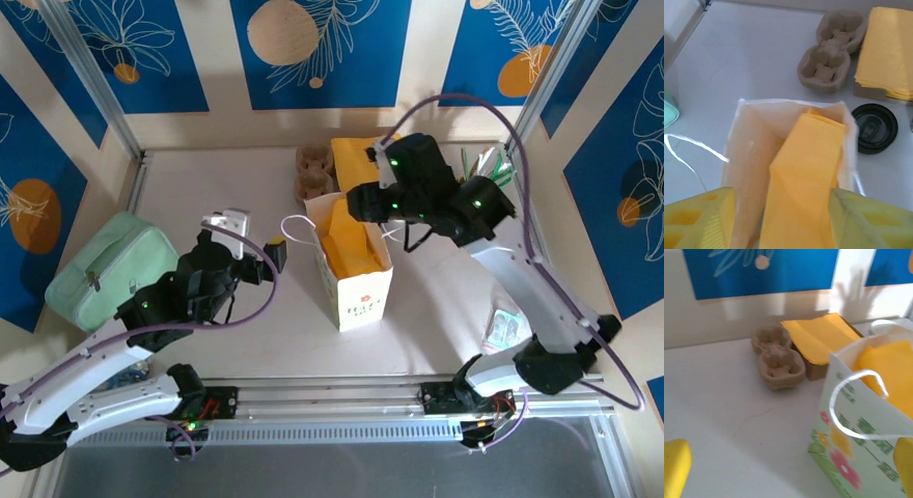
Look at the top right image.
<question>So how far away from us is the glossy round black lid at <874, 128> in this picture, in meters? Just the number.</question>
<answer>0.398</answer>
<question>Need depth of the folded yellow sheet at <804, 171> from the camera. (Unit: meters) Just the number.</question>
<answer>0.228</answer>
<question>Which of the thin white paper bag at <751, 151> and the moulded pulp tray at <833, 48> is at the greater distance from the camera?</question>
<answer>moulded pulp tray</answer>
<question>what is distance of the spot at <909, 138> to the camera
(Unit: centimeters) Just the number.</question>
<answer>42.1</answer>
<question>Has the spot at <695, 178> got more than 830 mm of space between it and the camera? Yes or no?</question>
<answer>No</answer>
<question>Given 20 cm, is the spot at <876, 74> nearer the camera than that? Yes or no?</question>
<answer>No</answer>
